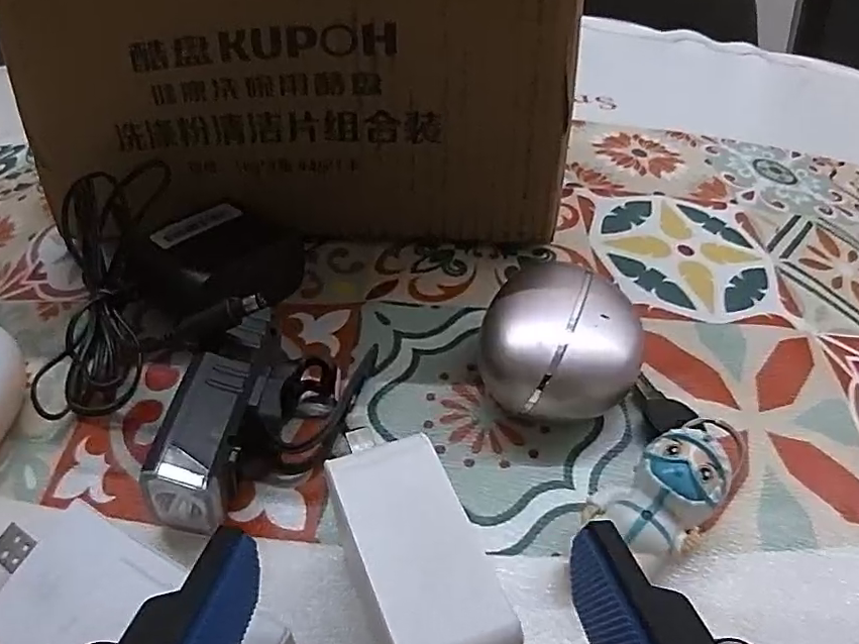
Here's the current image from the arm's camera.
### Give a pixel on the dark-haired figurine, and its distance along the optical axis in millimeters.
dark-haired figurine not found

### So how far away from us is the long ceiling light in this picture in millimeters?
not in the image

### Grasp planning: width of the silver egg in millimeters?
roughly 50 mm

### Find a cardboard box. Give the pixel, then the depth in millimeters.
x=293, y=64, 194 mm

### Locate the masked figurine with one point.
x=681, y=488

